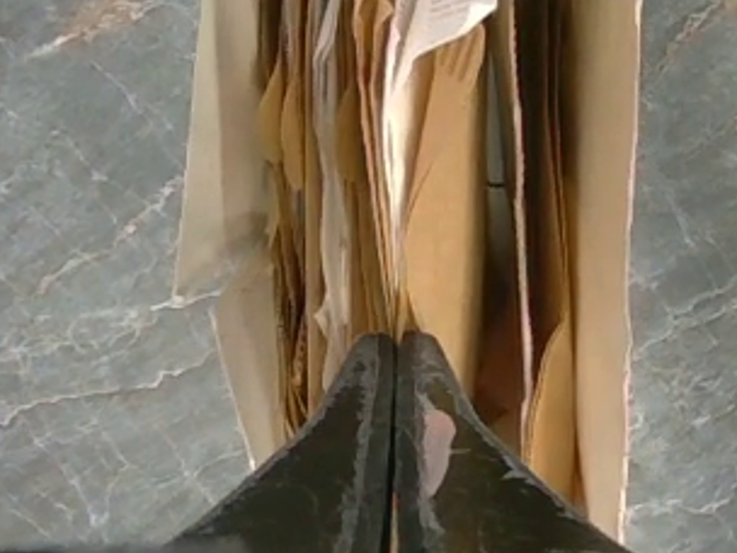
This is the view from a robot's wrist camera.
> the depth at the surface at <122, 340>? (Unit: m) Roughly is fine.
0.31 meters
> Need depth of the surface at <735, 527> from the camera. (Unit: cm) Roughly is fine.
33 centimeters
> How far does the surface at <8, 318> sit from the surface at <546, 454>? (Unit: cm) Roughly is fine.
20 centimeters
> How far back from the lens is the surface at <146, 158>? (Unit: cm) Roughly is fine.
29 centimeters
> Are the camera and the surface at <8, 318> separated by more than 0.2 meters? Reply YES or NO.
YES
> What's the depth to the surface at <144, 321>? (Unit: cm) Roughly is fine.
31 centimeters
